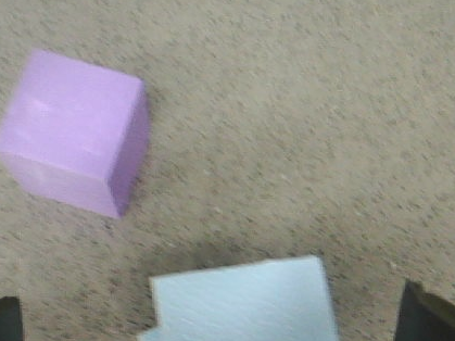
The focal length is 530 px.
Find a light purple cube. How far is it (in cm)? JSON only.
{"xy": [71, 138], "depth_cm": 26.2}
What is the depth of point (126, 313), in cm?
29.5
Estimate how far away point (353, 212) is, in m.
0.323
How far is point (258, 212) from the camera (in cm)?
32.0
